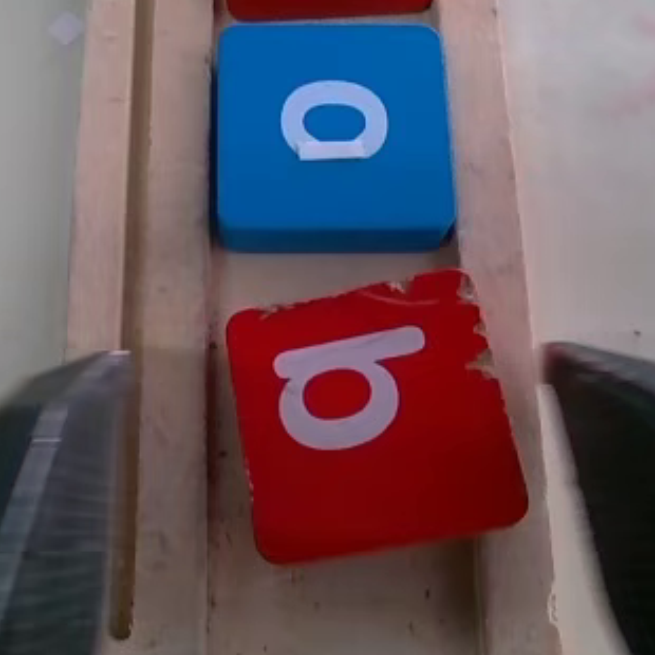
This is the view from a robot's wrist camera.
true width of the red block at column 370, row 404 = 31 mm
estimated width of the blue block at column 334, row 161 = 31 mm
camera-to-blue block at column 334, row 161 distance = 109 mm
